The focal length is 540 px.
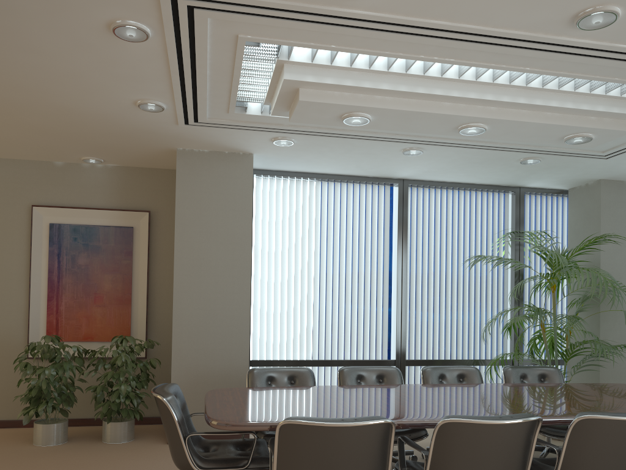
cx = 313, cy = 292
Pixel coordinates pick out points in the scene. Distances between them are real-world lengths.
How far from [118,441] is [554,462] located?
160 inches

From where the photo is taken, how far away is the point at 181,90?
4.04 m

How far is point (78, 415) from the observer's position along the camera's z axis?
6.22 metres

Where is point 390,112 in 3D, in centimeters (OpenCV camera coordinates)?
(56, -131, 393)

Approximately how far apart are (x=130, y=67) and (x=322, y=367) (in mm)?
4078

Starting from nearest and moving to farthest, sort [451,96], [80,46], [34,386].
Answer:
[80,46] → [451,96] → [34,386]

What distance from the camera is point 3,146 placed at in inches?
222

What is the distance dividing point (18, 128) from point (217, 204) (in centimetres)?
196

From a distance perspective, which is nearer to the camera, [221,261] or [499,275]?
[221,261]

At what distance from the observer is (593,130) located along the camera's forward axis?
13.8ft

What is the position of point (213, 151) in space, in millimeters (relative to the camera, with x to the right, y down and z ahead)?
(-1048, -1476, 5651)

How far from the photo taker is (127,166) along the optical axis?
6374 millimetres

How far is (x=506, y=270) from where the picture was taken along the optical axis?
7.13 m

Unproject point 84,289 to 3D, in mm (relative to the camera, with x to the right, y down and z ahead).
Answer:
(-2640, -37, 6217)

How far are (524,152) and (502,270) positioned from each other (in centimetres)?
208

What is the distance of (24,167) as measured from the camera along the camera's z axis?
615 centimetres

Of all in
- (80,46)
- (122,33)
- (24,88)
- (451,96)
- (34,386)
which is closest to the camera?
(122,33)

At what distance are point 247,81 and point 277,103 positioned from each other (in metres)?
0.27

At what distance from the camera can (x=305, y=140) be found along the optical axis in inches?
206

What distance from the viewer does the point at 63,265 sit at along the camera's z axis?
617 cm

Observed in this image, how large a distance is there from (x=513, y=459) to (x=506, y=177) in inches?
175

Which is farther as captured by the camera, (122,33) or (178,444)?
(178,444)

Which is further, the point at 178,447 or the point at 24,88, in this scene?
the point at 24,88
